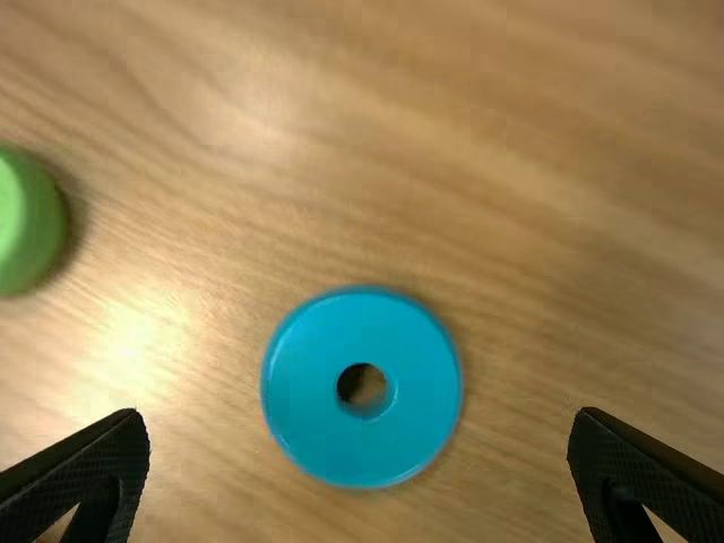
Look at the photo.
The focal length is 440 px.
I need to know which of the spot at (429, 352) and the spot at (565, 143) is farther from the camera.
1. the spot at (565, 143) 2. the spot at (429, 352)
1.
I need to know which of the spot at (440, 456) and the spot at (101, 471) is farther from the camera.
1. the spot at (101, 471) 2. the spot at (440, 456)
2.
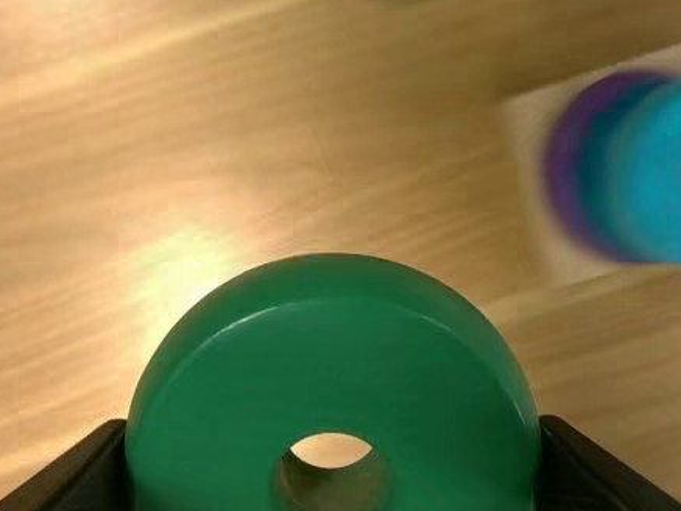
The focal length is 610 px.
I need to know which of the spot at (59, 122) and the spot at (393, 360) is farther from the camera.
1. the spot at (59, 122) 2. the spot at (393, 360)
1.
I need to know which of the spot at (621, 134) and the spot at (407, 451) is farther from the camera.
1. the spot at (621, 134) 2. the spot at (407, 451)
1.
